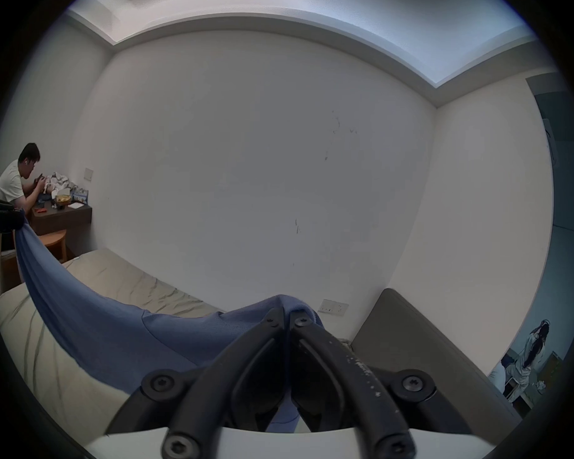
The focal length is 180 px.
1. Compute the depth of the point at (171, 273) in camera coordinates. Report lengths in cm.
Roughly 94 centimeters.
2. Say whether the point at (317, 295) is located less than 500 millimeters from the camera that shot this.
No.
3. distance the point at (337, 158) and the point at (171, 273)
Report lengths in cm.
Roughly 118 centimeters.
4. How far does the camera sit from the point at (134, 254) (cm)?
Roughly 92 centimeters.
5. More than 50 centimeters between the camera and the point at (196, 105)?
Yes.
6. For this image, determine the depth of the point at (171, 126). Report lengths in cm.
Roughly 80 centimeters.
